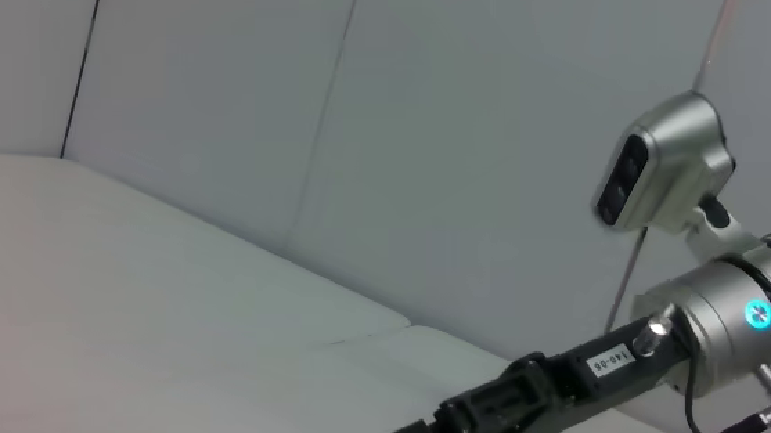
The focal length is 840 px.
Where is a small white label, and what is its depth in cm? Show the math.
Location: (612, 358)
Endpoints: (591, 369), (629, 351)
Apparent size = √((629 - 591)² + (369 - 351)²) = 42 px
Actual size ≈ 2.4 cm
Depth = focal length · actual size / apparent size = 840 · 2.4 / 42 = 48.0 cm
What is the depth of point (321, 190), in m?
1.00
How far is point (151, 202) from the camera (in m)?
1.09
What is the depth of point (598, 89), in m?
0.84
